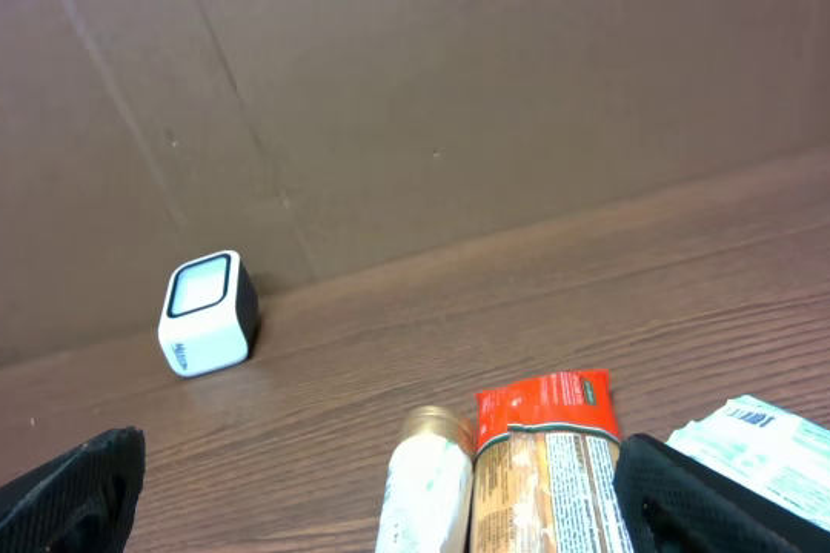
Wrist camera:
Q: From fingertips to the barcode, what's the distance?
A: approx. 26.9 cm
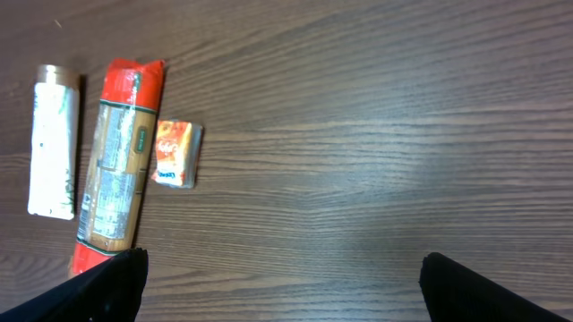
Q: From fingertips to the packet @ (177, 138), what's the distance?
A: approx. 27.3 cm
